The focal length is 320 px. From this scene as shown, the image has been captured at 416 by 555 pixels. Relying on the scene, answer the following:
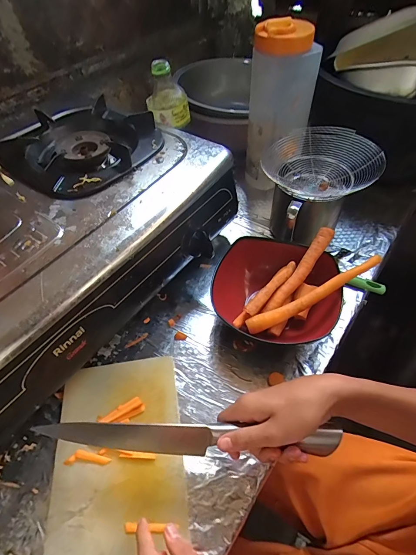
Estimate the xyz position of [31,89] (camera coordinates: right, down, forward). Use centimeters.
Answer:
(-38.9, -41.3, 70.3)

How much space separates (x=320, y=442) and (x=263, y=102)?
618 mm

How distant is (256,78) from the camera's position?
1.976 feet

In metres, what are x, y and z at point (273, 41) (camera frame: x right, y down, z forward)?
(0.103, -0.368, 0.499)

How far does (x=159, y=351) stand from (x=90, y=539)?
8.56 inches

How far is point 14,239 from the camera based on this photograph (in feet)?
1.260

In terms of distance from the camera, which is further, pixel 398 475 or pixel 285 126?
pixel 285 126

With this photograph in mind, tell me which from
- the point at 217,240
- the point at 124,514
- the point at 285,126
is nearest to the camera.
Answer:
the point at 124,514

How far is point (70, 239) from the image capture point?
0.387 m

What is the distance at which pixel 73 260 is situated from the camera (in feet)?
1.179

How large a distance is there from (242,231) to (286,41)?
0.308 meters

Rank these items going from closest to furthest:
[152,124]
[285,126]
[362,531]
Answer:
1. [362,531]
2. [152,124]
3. [285,126]

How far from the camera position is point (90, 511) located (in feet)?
1.128

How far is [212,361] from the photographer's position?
45.3 cm

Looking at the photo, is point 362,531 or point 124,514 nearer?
point 124,514

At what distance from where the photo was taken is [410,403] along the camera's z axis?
313mm

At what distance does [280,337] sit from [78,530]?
32.6 centimetres

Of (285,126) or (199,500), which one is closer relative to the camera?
(199,500)

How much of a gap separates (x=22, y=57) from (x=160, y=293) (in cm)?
61.8

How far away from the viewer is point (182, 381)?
43.7 centimetres

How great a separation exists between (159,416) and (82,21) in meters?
0.902

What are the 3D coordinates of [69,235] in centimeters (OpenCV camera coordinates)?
(-16.9, -5.2, 39.2)

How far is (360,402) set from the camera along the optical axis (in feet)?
1.020
